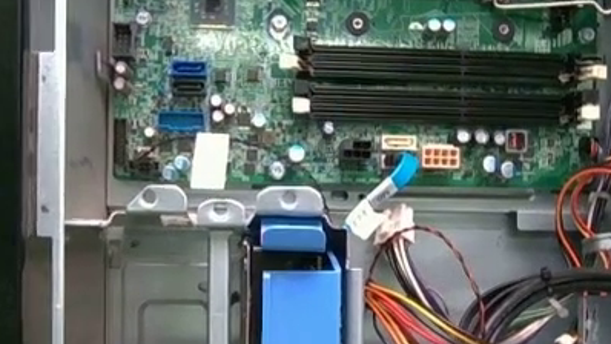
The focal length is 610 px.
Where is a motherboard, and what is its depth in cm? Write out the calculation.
Location: (306, 9)
Edges: (114, 18), (596, 21)
Size in pixels = sqrt((596 - 114)^2 + (21 - 18)^2) = 482 px
Actual size: about 24.1 cm
Depth = focal length * actual size / size in pixels = 610 * 24.1 / 482 = 30.5 cm
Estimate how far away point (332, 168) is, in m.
0.300
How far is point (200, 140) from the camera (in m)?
0.240
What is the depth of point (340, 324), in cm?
16.0
